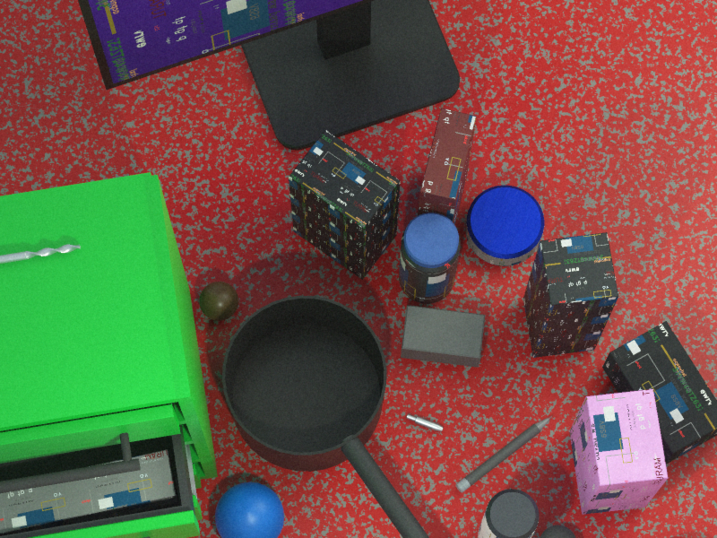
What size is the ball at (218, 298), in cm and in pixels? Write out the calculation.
Real size ≈ 4.1 cm
Opposite edges: (218, 282), (218, 320)
Size in pixels = 320 - 282 = 38 px
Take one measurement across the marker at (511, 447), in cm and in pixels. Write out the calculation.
Real size ≈ 13.0 cm
Opposite edges: (458, 489), (552, 416)
Size in pixels = √((552 - 458)² + (489 - 416)²) = 119 px
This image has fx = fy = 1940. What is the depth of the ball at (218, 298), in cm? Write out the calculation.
Distance from the camera = focal length × real size / size in pixels = 1940 × 4.1 / 38 = 209.3 cm
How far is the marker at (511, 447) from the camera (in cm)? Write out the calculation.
Distance from the camera = focal length × real size / size in pixels = 1940 × 13.0 / 119 = 211.9 cm
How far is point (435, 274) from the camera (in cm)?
201.6
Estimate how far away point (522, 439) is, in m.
2.066
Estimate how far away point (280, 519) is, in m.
2.002
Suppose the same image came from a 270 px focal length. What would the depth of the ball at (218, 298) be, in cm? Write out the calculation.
Distance from the camera = focal length × real size / size in pixels = 270 × 4.1 / 38 = 29.1 cm
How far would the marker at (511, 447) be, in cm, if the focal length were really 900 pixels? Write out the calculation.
Distance from the camera = focal length × real size / size in pixels = 900 × 13.0 / 119 = 98.3 cm
